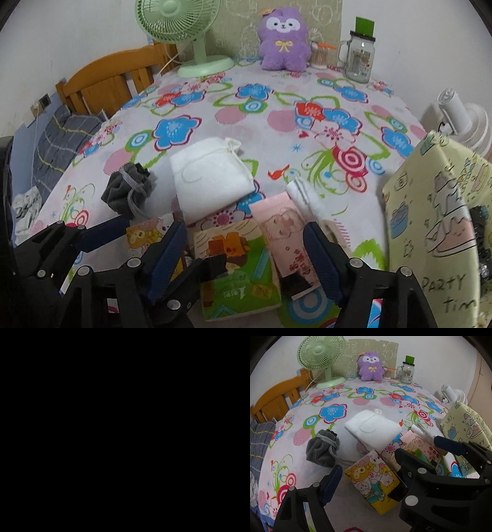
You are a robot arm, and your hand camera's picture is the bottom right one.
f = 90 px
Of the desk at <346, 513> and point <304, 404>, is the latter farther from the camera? yep
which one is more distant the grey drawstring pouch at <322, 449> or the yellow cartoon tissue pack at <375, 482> the grey drawstring pouch
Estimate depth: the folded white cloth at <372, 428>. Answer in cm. 15.7cm
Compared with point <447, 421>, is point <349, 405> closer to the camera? nope
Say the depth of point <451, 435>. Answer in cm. 16.3cm
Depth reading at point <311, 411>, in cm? 23.1cm
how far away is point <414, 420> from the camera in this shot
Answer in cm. 22.0cm
